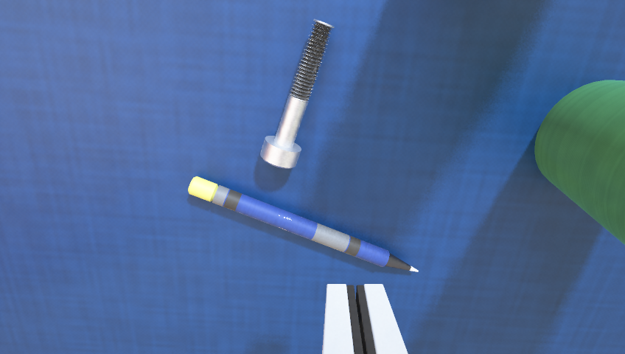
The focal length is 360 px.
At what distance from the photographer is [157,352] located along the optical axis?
0.197 m

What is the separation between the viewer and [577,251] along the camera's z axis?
0.569 ft

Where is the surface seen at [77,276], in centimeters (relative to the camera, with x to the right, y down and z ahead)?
(-11.6, 4.9, 17.7)

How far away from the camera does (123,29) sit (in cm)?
13.5

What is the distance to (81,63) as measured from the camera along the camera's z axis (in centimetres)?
13.9

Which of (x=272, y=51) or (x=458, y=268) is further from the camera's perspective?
(x=458, y=268)

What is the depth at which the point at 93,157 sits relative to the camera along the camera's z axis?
154mm

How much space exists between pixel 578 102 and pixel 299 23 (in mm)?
108

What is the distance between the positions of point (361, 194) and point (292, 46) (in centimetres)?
6.9

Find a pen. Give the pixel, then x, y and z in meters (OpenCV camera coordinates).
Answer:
(294, 223), at (-0.008, 0.020, 0.158)

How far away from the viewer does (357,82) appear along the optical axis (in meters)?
0.143

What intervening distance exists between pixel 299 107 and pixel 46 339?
0.612ft

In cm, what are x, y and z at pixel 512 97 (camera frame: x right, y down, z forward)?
(8.0, -3.2, 14.5)

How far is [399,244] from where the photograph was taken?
6.74 inches

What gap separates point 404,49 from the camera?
0.453 feet

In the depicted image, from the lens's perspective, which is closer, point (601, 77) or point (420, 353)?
point (601, 77)

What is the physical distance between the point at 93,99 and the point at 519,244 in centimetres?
19.8

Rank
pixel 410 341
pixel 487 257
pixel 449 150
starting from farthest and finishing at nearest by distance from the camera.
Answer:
pixel 410 341 > pixel 487 257 > pixel 449 150

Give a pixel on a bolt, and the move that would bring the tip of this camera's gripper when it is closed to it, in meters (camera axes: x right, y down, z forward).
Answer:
[296, 104], offset (-0.017, -0.060, 0.038)
